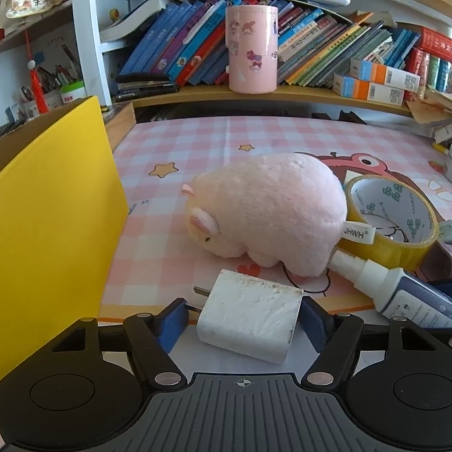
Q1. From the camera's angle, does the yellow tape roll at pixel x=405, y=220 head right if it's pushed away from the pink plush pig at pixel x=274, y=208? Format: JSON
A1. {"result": "yes"}

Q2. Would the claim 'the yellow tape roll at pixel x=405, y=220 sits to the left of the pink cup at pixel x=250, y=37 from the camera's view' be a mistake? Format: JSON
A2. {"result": "yes"}

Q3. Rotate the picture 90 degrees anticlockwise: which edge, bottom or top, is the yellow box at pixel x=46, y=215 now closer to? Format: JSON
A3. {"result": "bottom"}

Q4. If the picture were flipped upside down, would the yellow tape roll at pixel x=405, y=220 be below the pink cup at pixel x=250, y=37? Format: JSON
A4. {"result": "no"}

